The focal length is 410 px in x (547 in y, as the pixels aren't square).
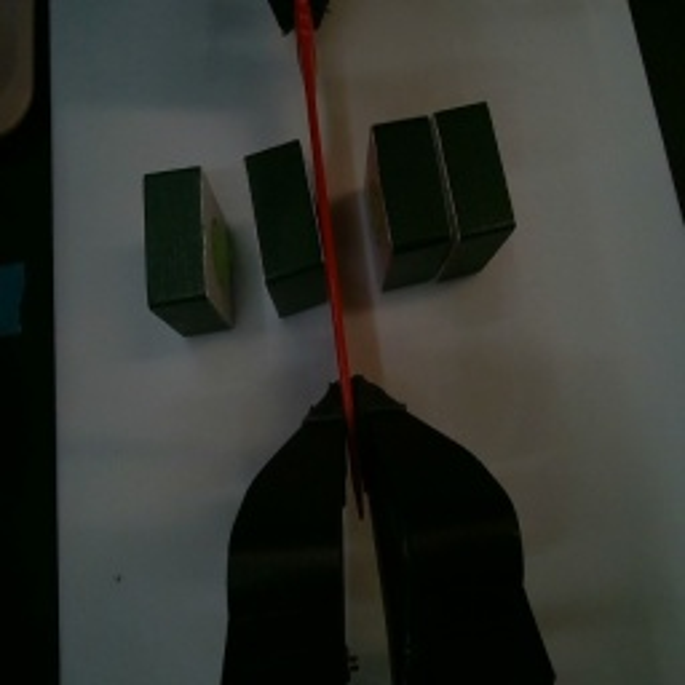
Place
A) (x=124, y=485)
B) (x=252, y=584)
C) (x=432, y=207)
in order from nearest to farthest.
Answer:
(x=252, y=584) → (x=432, y=207) → (x=124, y=485)

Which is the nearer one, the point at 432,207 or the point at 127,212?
the point at 432,207

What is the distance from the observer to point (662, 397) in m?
0.148

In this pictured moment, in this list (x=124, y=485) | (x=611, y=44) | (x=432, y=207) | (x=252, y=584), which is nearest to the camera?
(x=252, y=584)

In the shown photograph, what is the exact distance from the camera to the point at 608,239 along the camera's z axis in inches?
6.21

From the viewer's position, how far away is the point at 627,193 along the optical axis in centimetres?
16.1

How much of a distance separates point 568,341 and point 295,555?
0.125m

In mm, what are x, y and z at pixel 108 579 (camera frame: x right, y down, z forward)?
(-82, 61, 142)

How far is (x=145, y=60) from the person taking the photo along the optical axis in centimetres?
17.4

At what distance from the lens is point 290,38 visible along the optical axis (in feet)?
0.571

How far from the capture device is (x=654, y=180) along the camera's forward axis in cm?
16.1

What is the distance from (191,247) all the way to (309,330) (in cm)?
4.9

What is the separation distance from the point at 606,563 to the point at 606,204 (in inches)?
3.94

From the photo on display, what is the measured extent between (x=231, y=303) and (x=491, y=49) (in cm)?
13.3

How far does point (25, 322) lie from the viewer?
160mm

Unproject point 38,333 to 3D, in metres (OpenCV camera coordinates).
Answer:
(-0.119, -0.003, 0.159)

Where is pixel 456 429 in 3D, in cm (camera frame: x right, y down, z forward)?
(4.0, 2.3, 14.8)

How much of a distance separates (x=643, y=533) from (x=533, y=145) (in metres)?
0.115

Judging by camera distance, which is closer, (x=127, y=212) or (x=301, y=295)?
(x=301, y=295)

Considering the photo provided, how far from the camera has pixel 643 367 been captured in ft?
0.491

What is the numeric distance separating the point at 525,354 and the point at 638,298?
47 mm

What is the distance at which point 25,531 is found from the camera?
149mm

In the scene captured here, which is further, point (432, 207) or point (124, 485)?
point (124, 485)
